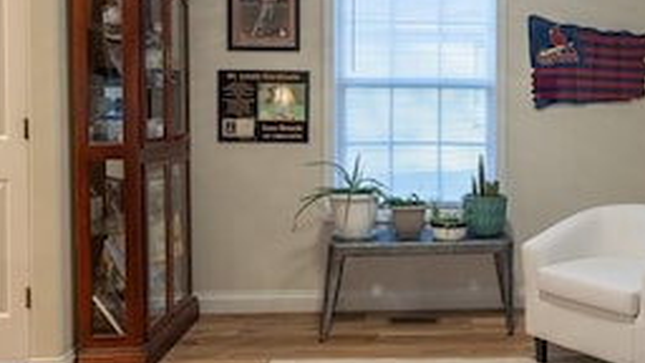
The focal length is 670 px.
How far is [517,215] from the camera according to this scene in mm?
3812

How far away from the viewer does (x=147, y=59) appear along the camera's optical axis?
3.29m

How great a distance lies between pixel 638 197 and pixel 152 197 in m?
2.64

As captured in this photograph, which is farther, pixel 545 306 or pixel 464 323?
pixel 464 323

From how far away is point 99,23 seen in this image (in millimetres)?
3200

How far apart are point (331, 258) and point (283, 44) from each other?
1.25 metres

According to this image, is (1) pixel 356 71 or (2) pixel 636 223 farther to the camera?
(1) pixel 356 71

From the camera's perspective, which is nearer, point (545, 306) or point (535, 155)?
point (545, 306)

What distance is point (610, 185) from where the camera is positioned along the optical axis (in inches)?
146

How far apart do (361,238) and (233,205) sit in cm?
85

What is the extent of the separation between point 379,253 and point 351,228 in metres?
0.20

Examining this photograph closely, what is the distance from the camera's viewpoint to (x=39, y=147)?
3135mm

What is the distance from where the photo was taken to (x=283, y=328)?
12.4 feet

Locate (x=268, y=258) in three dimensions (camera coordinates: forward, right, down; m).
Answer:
(4.04, -0.27, 0.43)

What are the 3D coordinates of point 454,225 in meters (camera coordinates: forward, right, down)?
(3.52, 0.72, 0.23)

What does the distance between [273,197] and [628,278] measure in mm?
2065

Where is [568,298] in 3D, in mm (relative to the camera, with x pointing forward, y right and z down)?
(2768, 1060, 504)

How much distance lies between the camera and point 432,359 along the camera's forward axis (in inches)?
126

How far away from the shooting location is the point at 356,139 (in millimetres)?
3935

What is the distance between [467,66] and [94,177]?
202 centimetres

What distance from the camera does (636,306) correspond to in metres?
2.50
